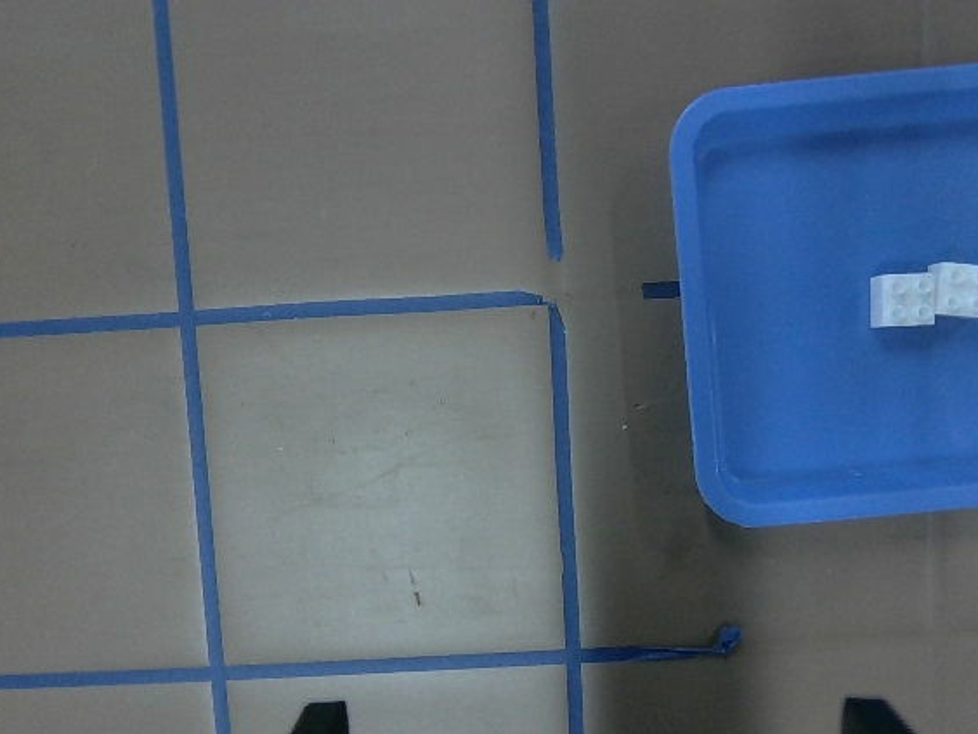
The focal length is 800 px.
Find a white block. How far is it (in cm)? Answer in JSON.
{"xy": [904, 299], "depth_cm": 49.7}
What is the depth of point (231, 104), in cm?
51.7
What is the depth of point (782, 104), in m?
0.478
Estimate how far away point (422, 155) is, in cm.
51.7
